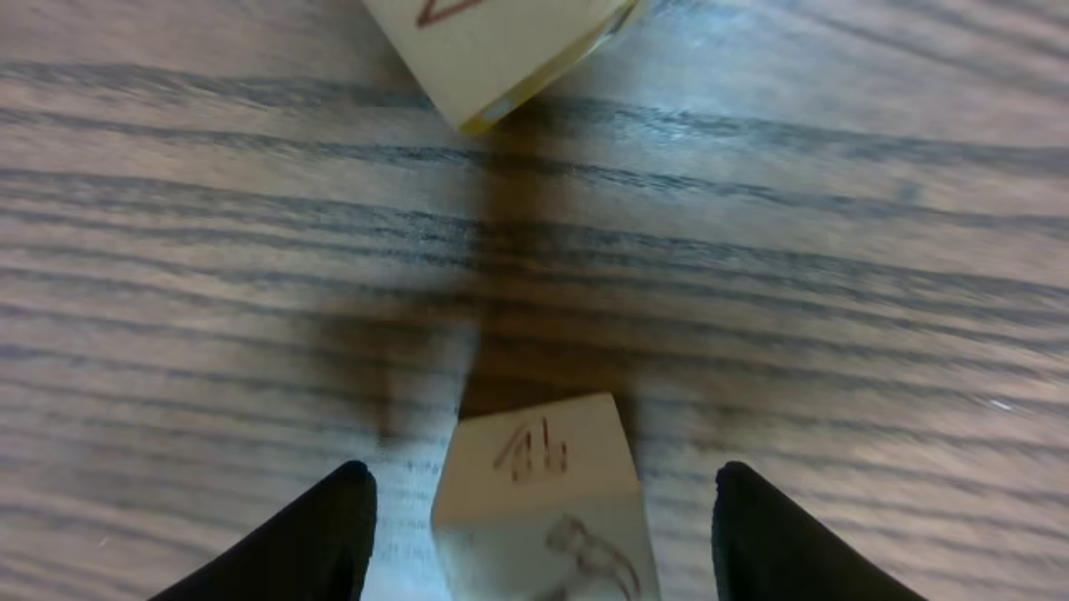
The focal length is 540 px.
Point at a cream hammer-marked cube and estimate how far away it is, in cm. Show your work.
Location: (540, 531)
Edge pixels: (433, 534), (639, 494)
Apparent size = sqrt((639 - 433)^2 + (534 - 494)^2) = 210 px
Physical size ≈ 3.0 cm
Depth = focal length * physical size / apparent size = 540 * 3.0 / 210 = 7.7 cm
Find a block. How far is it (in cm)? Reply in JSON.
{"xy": [488, 49], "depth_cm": 5.9}
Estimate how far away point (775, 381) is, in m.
0.102
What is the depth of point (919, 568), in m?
0.113
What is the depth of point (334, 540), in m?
0.079
